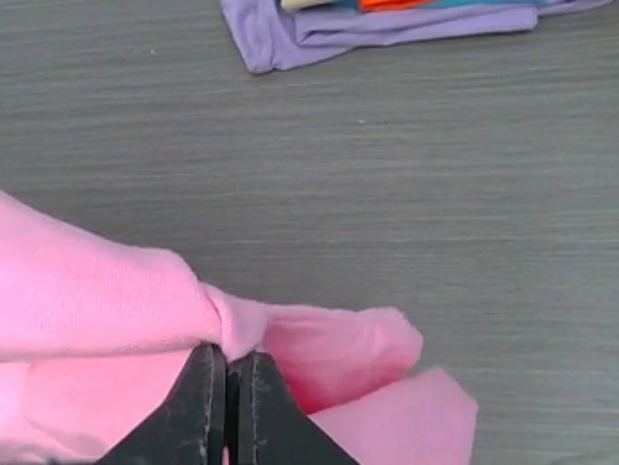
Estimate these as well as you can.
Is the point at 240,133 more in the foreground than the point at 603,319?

no

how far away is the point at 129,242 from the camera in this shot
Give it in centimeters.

approximately 48.8 centimetres

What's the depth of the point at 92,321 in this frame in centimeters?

approximately 14.7 centimetres

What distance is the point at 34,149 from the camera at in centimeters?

approximately 52.6 centimetres

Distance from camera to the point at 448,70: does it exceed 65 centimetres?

no

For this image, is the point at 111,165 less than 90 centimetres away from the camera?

yes

